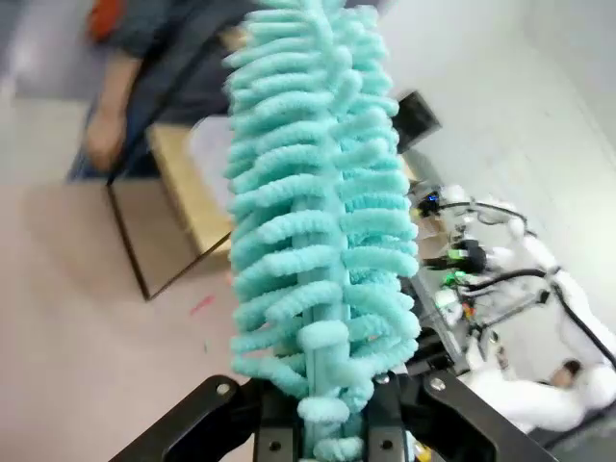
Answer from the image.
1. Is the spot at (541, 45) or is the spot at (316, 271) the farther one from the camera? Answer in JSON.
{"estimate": "spot at (541, 45)"}
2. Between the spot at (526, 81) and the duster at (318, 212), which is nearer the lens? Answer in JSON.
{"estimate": "duster at (318, 212)"}
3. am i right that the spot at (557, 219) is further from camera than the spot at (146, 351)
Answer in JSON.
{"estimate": true}
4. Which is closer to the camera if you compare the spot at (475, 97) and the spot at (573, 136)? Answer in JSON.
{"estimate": "spot at (573, 136)"}
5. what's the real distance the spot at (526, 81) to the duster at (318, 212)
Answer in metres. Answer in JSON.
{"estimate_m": 4.47}
